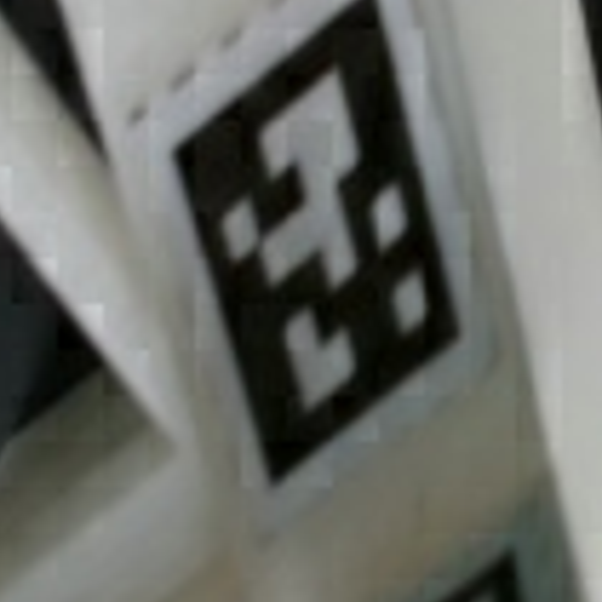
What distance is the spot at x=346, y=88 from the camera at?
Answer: 0.086 metres
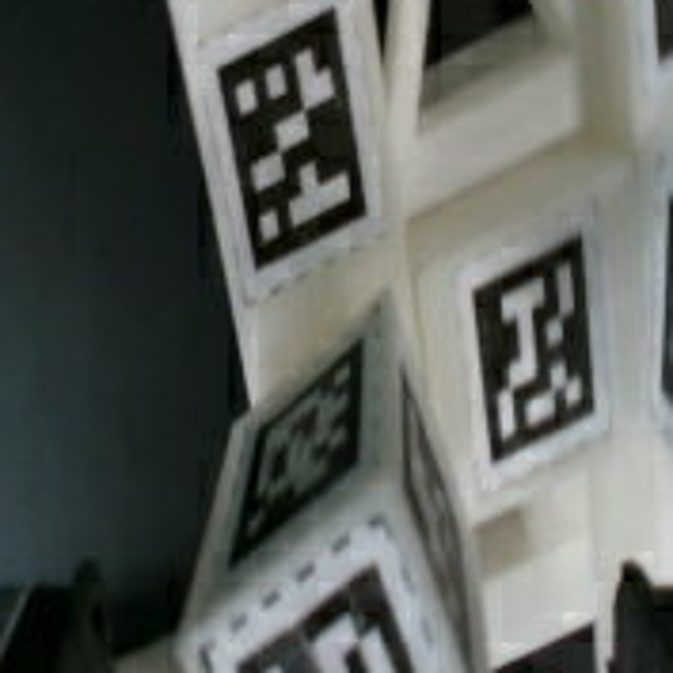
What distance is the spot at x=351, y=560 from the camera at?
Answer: 0.072 metres
